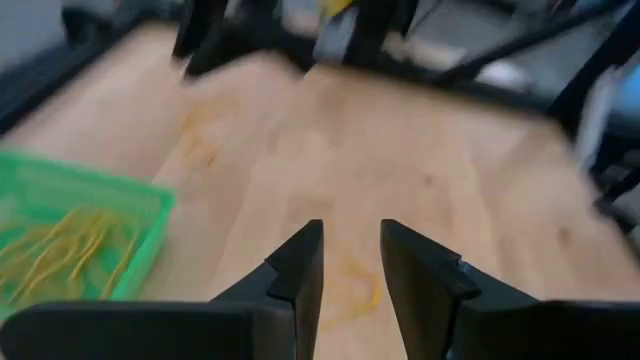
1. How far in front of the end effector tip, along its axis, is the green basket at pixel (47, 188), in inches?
6.0 inches.
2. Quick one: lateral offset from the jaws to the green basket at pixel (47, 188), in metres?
Left: 0.239 metres.
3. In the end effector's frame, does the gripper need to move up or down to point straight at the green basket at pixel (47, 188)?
Down.
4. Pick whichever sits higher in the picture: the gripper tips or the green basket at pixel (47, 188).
The green basket at pixel (47, 188).
